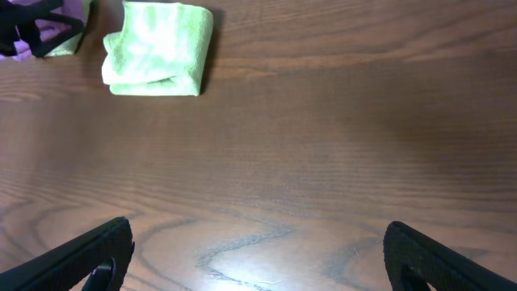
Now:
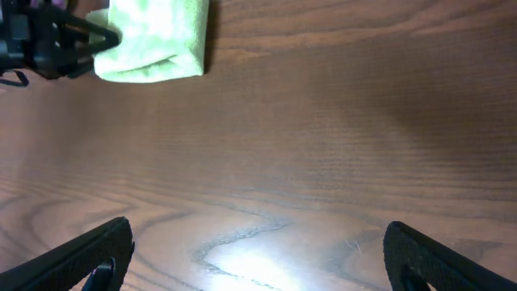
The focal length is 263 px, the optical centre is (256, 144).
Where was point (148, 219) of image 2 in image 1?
[154, 225]
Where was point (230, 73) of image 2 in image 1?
[239, 90]
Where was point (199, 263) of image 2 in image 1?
[203, 268]
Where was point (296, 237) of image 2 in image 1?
[299, 243]
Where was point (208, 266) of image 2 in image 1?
[212, 271]
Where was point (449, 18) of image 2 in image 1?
[438, 47]
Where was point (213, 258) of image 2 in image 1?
[217, 264]
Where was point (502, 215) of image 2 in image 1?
[488, 224]
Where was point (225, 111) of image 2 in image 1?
[233, 125]
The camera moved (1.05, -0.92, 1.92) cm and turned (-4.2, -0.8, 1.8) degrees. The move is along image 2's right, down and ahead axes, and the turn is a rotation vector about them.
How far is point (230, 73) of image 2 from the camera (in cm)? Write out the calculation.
In image 1: (239, 90)
Lens distortion: small
Without the rotation = (239, 90) rotated by (4.2, 0.8, -1.8) degrees = (240, 70)
Disparity in x = 240 - 230 = 10 px
Pixels from centre = 240 - 256 = -16 px
Depth = (focal length × move right - pixels from centre × move ahead) / disparity = (263 × 1.05 - (-16) × 1.92) / 10 = (276.15 - (-30.72)) / 10 = 306.87 / 10 = 30.7 cm
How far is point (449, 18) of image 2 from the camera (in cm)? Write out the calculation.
In image 1: (438, 47)
Lens distortion: small
Without the rotation = (438, 47) rotated by (4.2, 0.8, -1.8) degrees = (446, 17)
Disparity in x = 446 - 449 = -3 px, too small to triangulate
Estimated depth ≈ 23.5 cm
